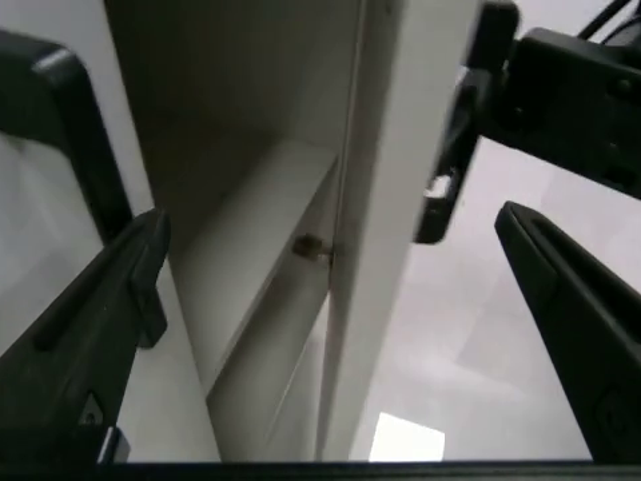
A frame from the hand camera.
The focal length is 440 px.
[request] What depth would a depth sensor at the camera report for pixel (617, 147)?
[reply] 19.2 cm
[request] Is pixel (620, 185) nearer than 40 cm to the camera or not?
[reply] Yes
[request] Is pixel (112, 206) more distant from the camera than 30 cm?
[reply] No
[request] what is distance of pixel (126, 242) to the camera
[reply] 10.8 cm
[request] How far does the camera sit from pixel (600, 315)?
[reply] 9.0 cm
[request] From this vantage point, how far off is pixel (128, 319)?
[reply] 9.9 cm
